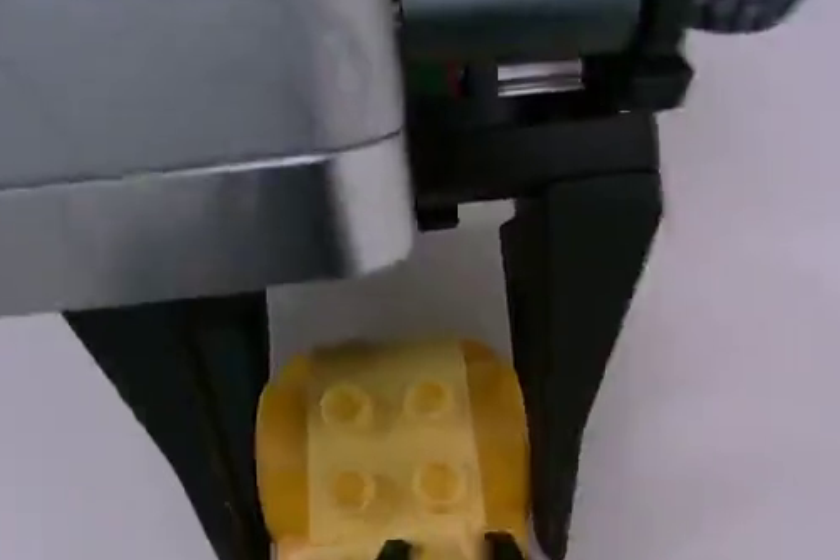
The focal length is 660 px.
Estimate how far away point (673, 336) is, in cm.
17.8
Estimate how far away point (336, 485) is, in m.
0.11
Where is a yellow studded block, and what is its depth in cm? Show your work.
Location: (389, 441)
Edges: (271, 530), (526, 536)
Apparent size = sqrt((526 - 271)^2 + (536 - 530)^2) = 255 px
True size: about 4.7 cm
Distance = focal length * true size / apparent size = 660 * 4.7 / 255 = 12.2 cm
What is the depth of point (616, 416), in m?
0.17
